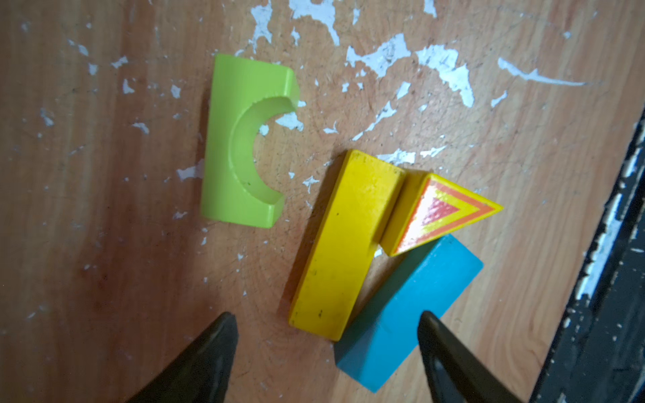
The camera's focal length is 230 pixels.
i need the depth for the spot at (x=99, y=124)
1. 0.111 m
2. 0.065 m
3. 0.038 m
1
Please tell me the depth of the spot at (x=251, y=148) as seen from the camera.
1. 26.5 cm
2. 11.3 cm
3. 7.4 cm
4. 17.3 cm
2
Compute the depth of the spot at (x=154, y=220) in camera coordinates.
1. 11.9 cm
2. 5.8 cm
1
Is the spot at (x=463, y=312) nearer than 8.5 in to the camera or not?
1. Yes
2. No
1
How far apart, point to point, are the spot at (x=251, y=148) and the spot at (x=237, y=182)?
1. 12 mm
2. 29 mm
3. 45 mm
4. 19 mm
2
